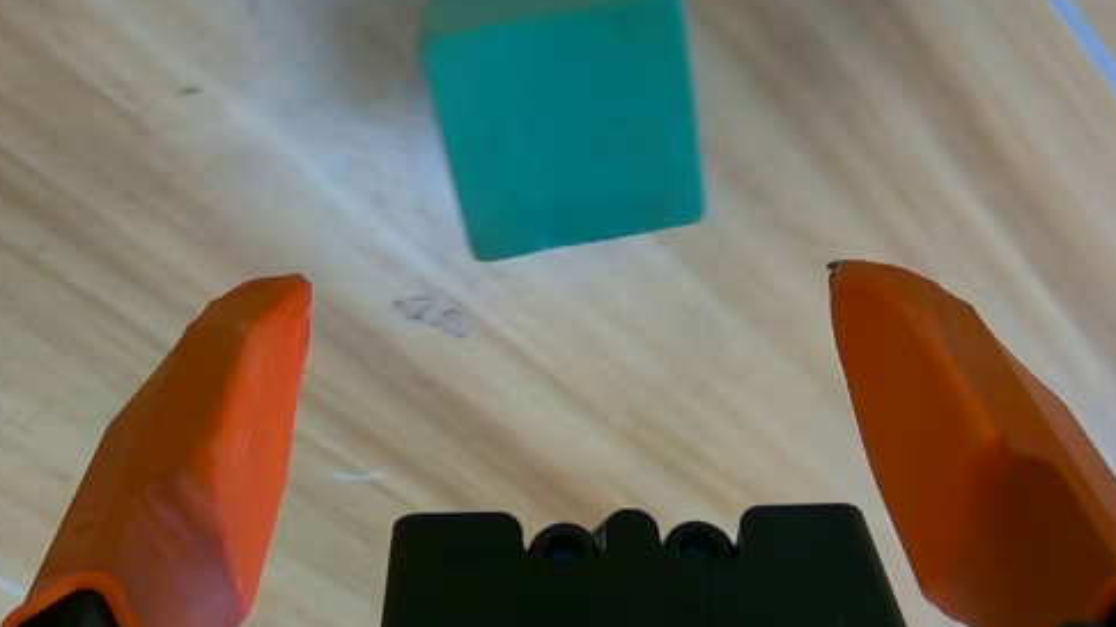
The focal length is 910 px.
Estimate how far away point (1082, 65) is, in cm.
18.2
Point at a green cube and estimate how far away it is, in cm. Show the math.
Position in the image: (554, 56)
Edge pixels: (441, 125), (689, 76)
Span in the image = sqrt((689 - 441)^2 + (125 - 76)^2) = 253 px
Physical span: about 3.9 cm
Distance from the camera = focal length * physical span / span in the image = 910 * 3.9 / 253 = 14.0 cm
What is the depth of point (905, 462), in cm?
11.7
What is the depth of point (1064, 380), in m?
0.221
